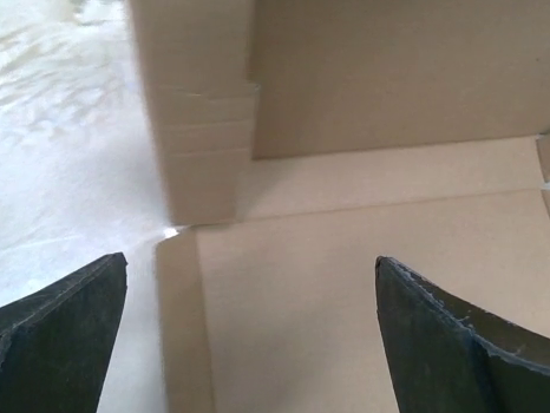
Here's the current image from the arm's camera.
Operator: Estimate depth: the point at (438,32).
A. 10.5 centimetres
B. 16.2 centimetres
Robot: B
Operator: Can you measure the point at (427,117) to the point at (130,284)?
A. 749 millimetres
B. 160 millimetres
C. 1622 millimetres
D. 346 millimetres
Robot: B
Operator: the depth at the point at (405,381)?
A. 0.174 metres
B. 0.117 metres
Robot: B
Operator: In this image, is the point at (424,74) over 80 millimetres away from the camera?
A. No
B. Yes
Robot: B
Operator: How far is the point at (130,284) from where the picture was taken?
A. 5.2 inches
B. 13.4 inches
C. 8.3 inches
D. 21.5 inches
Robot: C
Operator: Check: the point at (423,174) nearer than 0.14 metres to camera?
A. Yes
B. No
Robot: B
